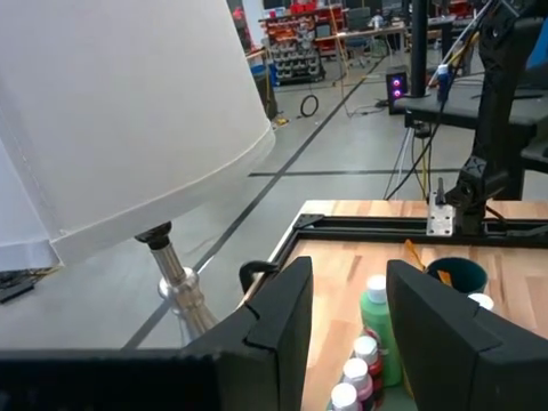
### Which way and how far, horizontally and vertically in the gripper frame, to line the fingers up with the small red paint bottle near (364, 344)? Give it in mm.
You'd move 47 millimetres to the right and 246 millimetres down.

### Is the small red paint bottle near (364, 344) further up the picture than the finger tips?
No.

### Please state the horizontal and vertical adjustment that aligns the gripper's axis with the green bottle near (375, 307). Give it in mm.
To center the green bottle near (375, 307) on the tool axis, the gripper moves 59 millimetres to the right and 203 millimetres down.

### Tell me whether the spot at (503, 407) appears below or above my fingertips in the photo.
In the photo, the spot at (503, 407) is below the fingertips.

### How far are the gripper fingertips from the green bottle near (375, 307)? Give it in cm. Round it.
Roughly 35 centimetres.

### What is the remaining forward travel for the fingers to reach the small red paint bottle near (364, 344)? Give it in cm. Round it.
Close to 26 centimetres.

